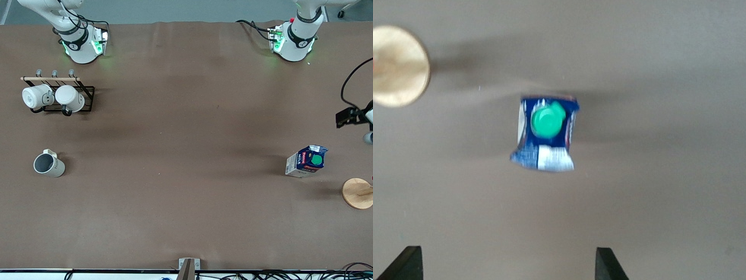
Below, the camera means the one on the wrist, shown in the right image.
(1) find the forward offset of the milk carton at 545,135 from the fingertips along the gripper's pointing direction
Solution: 0.147 m.
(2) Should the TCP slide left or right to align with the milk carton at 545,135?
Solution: Right.
